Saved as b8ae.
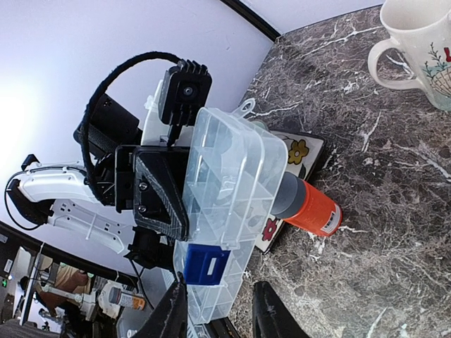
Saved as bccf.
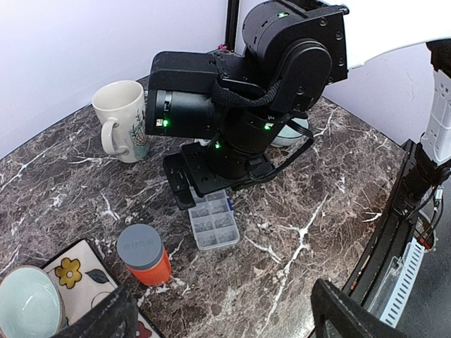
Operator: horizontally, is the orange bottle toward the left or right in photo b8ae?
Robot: Right.
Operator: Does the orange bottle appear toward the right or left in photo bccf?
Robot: Left.
